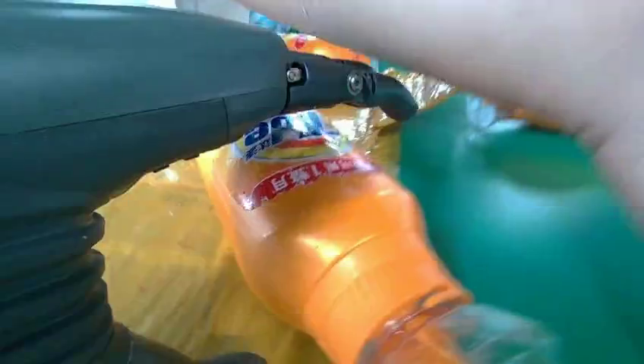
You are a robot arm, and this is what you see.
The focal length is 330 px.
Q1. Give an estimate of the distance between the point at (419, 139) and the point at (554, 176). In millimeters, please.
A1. Roughly 98 mm in a straight line.

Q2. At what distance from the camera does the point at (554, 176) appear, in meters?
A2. 0.212 m or so.

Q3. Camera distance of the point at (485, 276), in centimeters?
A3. Depth: 15.0 cm.

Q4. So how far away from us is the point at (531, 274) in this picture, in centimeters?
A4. Close to 15.0 cm.

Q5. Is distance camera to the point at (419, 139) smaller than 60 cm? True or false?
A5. true

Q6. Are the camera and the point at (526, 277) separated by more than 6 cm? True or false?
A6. true

